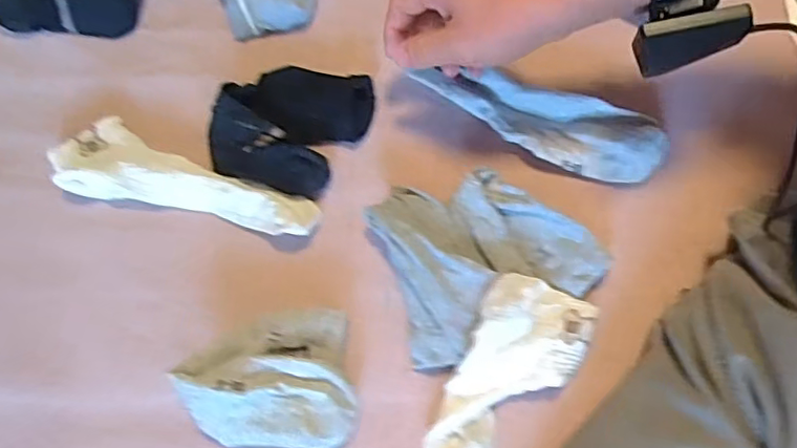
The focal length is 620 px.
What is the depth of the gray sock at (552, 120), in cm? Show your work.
Edges: (406, 73), (665, 158)
True size ≈ 22.8 cm
Size in pixels = √((665 − 406)² + (158 − 73)²) = 273 px
Depth = focal length × true size / size in pixels = 620 × 22.8 / 273 = 51.8 cm
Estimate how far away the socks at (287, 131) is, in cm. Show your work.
Edges: (208, 129), (369, 129)
True size ≈ 13.5 cm
Size in pixels = 369 − 208 = 161 px
Depth = focal length × true size / size in pixels = 620 × 13.5 / 161 = 52.0 cm
